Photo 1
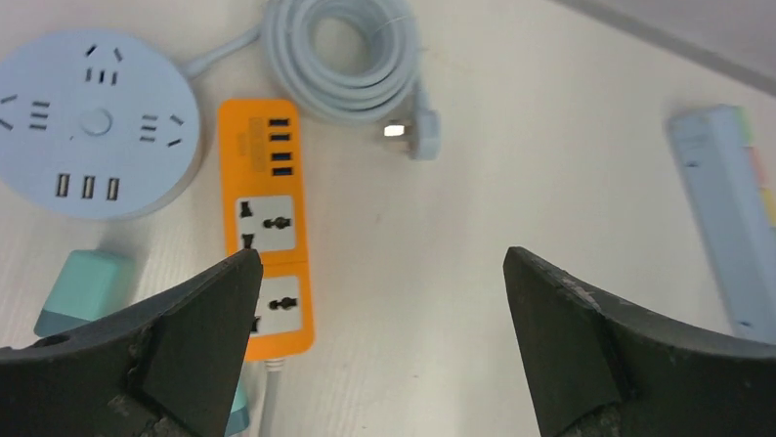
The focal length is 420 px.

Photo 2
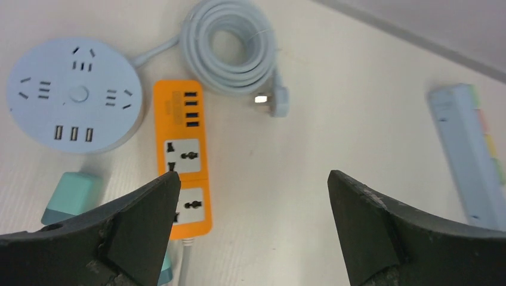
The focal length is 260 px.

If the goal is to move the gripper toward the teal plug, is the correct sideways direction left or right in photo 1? Left.
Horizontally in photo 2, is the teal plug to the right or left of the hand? Left.
